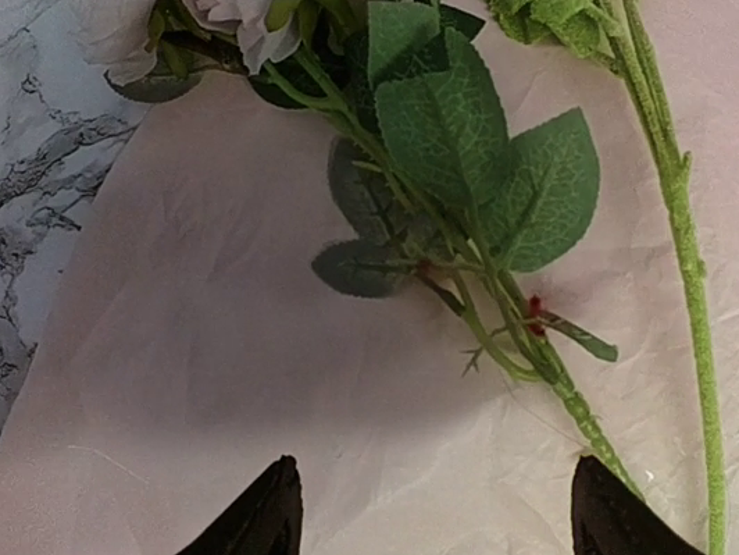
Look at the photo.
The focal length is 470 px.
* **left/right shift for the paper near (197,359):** 8 cm to the left
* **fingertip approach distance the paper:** 5 cm
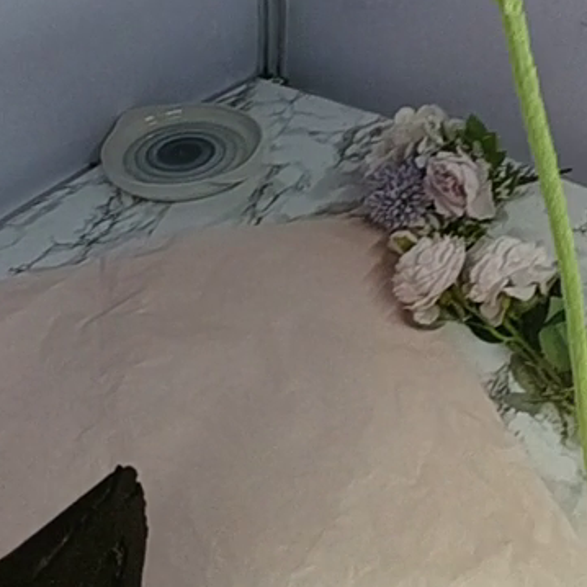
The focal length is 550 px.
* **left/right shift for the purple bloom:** 3 cm to the right
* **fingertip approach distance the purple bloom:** 38 cm
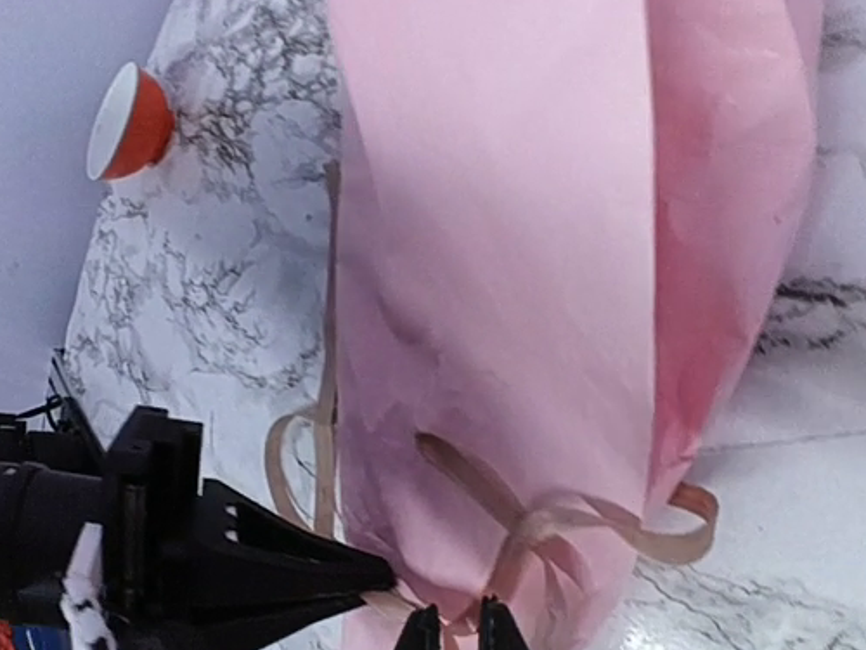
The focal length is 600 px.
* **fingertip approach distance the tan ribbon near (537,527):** 7 cm
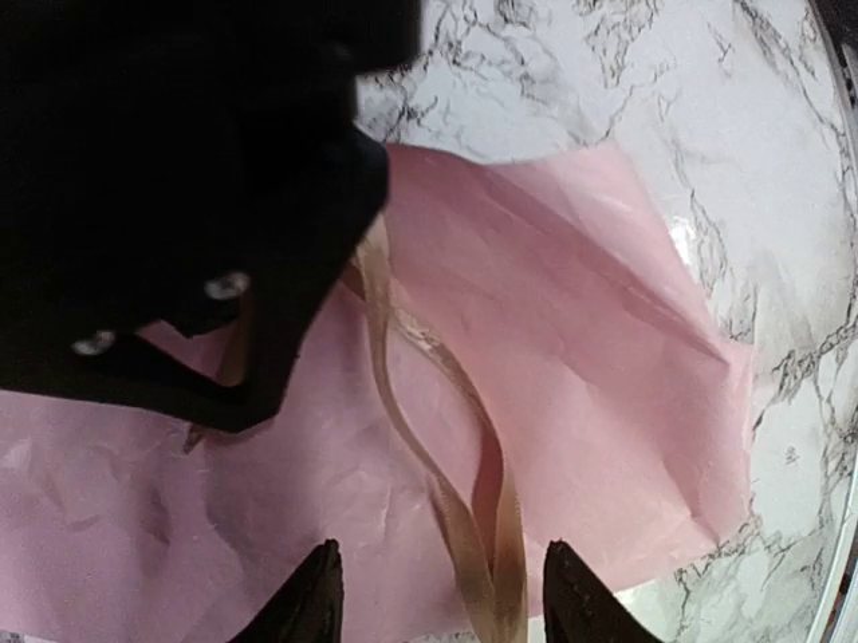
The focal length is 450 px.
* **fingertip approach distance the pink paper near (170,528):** 2 cm
